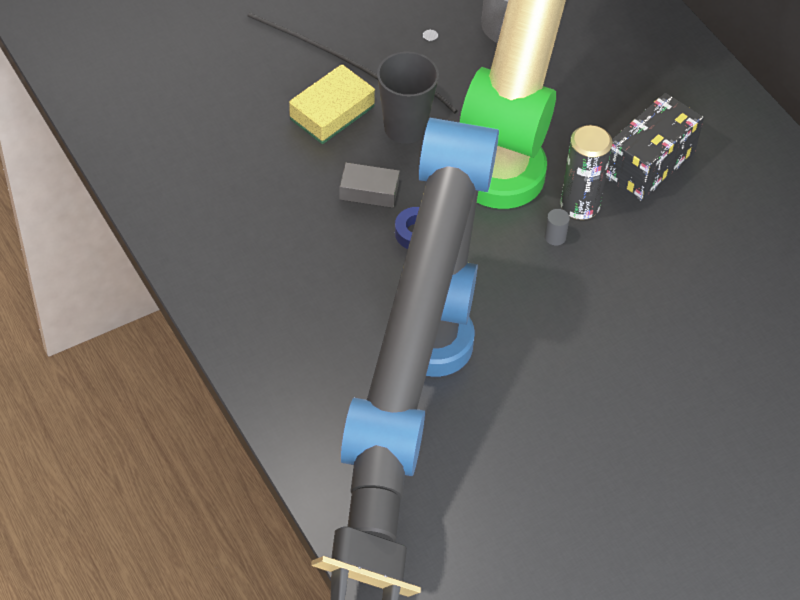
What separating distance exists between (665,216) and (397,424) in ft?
1.94

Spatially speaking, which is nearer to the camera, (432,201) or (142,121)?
(432,201)

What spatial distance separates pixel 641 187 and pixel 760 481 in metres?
0.45

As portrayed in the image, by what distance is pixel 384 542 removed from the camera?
1914 mm

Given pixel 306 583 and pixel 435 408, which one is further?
pixel 306 583

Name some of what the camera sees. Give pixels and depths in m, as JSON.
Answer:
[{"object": "sponge", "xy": [332, 104], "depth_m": 2.398}]

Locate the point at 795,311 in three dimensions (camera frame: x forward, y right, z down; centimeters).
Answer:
(225.9, 50.8, 1.5)

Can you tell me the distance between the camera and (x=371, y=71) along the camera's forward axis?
2.48 m

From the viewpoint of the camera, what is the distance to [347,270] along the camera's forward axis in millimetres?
2275

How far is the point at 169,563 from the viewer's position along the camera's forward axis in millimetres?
3024

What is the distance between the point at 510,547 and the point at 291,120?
0.71m

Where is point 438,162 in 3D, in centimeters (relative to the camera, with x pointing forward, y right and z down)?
(202.1, 4.4, -15.8)

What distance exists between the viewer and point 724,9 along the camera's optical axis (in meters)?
2.75

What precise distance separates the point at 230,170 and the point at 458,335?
0.42 metres

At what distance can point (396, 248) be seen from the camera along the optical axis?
7.543 ft

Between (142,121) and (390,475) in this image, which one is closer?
(390,475)

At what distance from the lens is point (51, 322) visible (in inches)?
126.00

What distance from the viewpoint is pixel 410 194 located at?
2355mm
